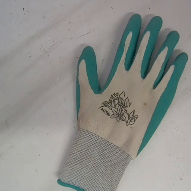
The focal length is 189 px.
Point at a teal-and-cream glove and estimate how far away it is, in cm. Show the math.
Position in the image: (122, 107)
Edge pixels: (68, 186), (158, 16)
Size in the image = sqrt((158 - 68)^2 + (186 - 16)^2) = 192 px
Actual size ≈ 22.5 cm
Depth = focal length * actual size / size in the image = 189 * 22.5 / 192 = 22.1 cm
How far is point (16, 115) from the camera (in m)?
0.251
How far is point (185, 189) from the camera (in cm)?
23.5
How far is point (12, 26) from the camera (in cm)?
26.1
